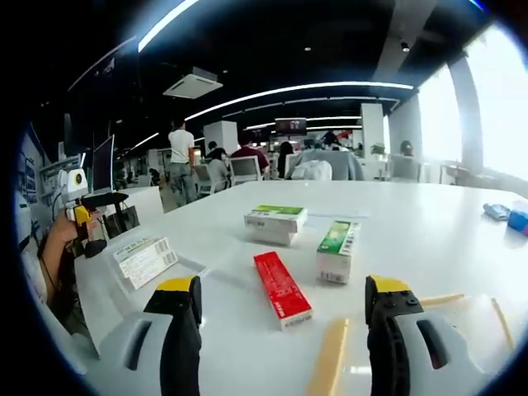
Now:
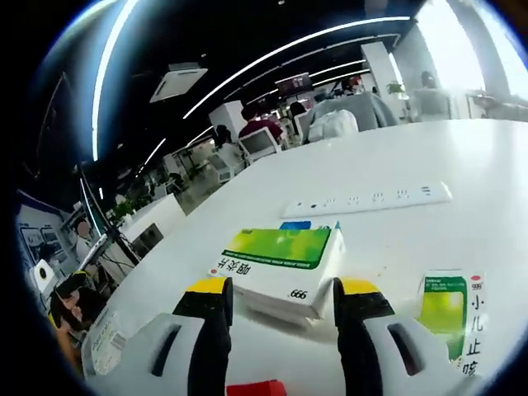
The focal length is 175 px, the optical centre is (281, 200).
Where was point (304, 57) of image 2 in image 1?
[306, 101]
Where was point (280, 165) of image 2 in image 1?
[264, 190]
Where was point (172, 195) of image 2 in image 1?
[156, 187]
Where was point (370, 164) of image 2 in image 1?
[329, 199]
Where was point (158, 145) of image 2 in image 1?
[150, 137]
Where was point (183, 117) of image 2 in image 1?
[184, 119]
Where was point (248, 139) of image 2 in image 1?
[237, 162]
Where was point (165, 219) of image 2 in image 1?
[144, 206]
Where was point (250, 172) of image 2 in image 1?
[240, 189]
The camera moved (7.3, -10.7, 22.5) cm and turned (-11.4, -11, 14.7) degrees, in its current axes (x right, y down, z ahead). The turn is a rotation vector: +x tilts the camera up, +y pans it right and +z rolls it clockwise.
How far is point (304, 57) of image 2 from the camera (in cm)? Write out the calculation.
In image 1: (306, 101)
Lens distortion: too large to triangulate
Estimated depth ≈ 374.8 cm
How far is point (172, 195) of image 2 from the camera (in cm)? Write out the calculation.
In image 1: (156, 187)
Lens distortion: too large to triangulate
Estimated depth ≈ 175.4 cm
